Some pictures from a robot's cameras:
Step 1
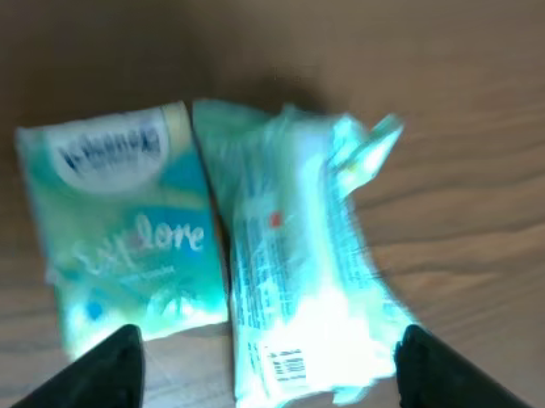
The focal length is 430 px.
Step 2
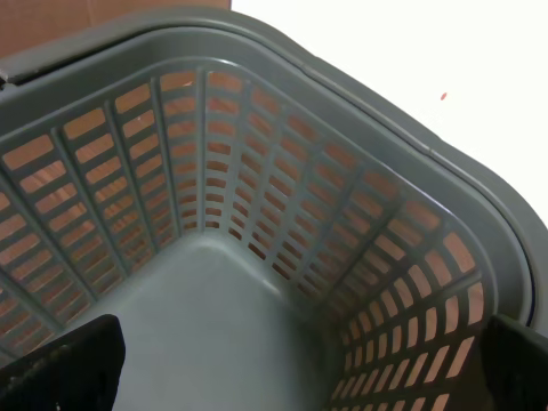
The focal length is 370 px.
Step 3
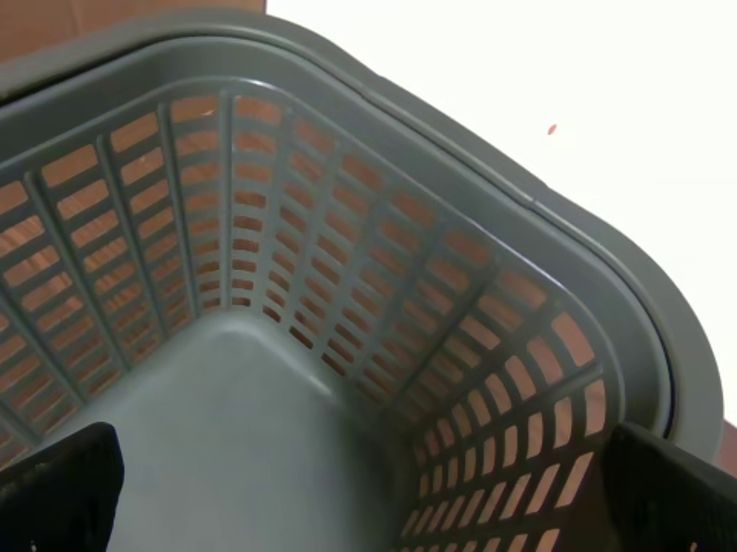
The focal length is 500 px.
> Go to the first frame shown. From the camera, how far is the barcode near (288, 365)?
152 mm.
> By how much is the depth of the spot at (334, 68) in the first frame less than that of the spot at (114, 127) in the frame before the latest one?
41 mm.
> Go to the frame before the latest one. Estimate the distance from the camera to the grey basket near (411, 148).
192 mm.
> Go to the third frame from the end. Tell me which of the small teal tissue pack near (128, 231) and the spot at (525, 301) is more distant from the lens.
The spot at (525, 301).
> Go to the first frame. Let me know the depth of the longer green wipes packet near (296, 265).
145 mm.
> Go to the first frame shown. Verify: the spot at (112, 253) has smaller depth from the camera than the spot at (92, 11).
Yes.
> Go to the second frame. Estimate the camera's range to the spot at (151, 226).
358 mm.
